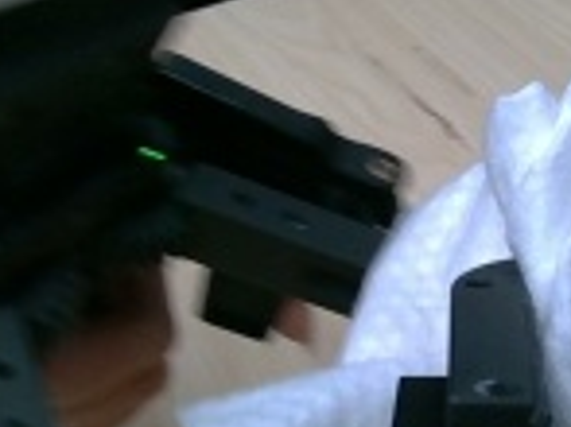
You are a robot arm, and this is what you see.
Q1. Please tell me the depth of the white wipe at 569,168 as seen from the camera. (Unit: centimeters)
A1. 12.4 cm

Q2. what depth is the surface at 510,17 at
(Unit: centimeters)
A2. 46.1 cm

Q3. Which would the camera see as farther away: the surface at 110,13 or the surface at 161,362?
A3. The surface at 161,362

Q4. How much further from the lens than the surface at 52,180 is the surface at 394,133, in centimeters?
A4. 24.2 cm

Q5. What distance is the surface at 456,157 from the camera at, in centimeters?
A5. 37.3 cm

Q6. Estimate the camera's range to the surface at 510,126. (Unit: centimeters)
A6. 13.5 cm

